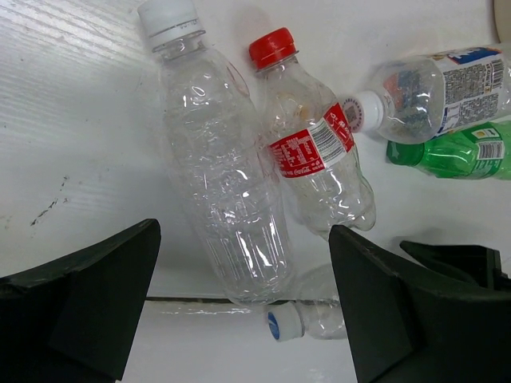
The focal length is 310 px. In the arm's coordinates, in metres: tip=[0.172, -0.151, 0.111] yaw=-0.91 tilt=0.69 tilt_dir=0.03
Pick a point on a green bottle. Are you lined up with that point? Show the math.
Green bottle: pixel (474, 153)
Spot straight below the gripper: (203, 190)
Offset right in the image ≈ 0.247 m
Offset up in the image ≈ 0.007 m
Image right, in the arm's axes = (cos(yaw), sin(yaw)) = (cos(-0.91), sin(-0.91)) = (0.614, -0.790)
Image up, in the arm's axes = (-sin(yaw), cos(yaw)) = (0.790, 0.614)
Move = offset right * image right + offset up * image up = 0.247 * (0.614, -0.790) + 0.007 * (0.790, 0.614) = (0.157, -0.191) m
Target = tip + move = (0.172, -0.151) + (0.157, -0.191) = (0.329, -0.342) m
Length of the move = sqrt(0.157^2 + (-0.191)^2) = 0.247 m
Lined up (within 0.02 m)? 0.247 >= 0.02, so no
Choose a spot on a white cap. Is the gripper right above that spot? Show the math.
White cap: pixel (168, 20)
Spot straight below the gripper: (203, 190)
Offset right in the image ≈ -0.014 m
Offset up in the image ≈ 0.097 m
Image right, in the arm's axes = (cos(yaw), sin(yaw)) = (cos(-0.91), sin(-0.91)) = (0.614, -0.790)
Image up, in the arm's axes = (-sin(yaw), cos(yaw)) = (0.790, 0.614)
Move = offset right * image right + offset up * image up = -0.014 * (0.614, -0.790) + 0.097 * (0.790, 0.614) = (0.068, 0.071) m
Target = tip + move = (0.172, -0.151) + (0.068, 0.071) = (0.240, -0.080) m
Length of the move = sqrt(0.068^2 + 0.071^2) = 0.098 m
Lined up (within 0.02 m)? 0.098 >= 0.02, so no
